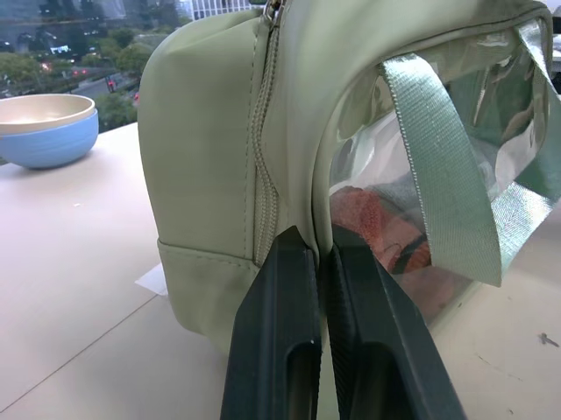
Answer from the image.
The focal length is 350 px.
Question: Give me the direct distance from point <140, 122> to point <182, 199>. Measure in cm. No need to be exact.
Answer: 3 centimeters

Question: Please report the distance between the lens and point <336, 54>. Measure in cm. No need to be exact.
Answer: 8 centimeters

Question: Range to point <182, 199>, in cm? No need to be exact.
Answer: 13 centimeters

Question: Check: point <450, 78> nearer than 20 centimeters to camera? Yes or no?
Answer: Yes

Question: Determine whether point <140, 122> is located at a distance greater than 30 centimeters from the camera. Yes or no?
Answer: No

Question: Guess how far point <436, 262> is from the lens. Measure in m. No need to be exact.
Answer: 0.12 meters

